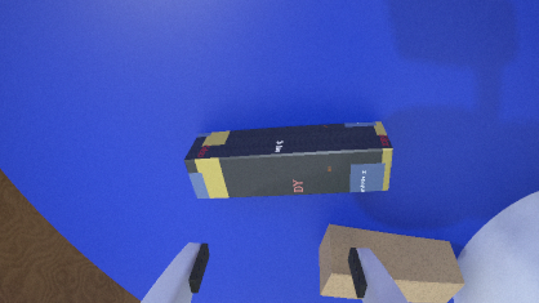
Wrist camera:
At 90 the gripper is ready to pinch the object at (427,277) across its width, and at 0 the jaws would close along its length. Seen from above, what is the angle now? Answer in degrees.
9
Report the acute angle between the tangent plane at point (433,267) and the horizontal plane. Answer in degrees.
90
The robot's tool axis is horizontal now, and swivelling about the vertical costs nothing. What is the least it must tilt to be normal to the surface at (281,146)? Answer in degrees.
0
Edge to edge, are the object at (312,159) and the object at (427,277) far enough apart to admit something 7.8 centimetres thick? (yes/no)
No
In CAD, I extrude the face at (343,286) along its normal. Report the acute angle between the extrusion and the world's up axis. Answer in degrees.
0
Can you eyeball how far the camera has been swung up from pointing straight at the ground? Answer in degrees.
33
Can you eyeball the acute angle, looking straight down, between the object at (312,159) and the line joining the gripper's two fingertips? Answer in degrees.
8
